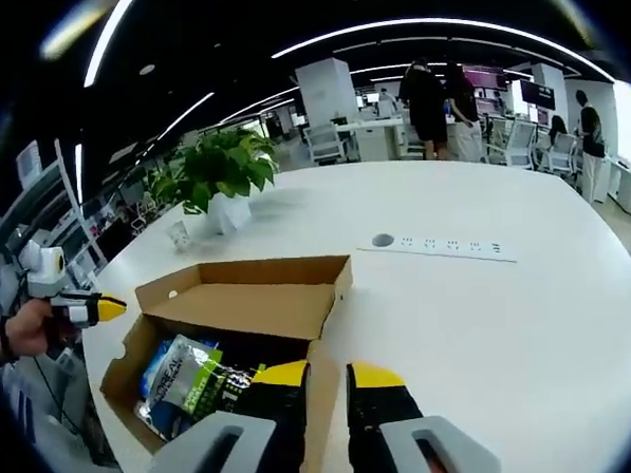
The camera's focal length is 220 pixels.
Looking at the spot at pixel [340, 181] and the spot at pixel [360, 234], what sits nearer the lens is the spot at pixel [360, 234].
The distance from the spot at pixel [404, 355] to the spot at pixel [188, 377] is 23.2 cm.
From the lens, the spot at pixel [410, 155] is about 269.8 cm away.
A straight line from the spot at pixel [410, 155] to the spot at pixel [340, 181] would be 244.7 cm long.
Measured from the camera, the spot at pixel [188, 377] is 16.5 cm away.
